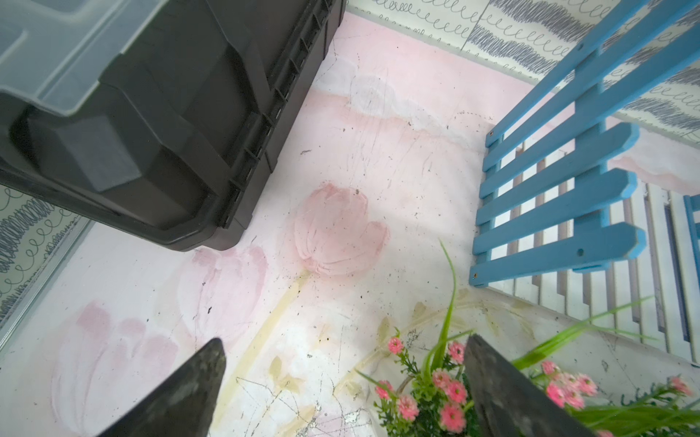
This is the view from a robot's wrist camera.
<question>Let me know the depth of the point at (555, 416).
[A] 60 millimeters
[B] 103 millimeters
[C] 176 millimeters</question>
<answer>A</answer>
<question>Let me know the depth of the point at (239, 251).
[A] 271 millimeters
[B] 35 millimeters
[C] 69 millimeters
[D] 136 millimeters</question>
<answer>A</answer>
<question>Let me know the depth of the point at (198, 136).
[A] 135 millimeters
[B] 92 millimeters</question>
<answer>A</answer>
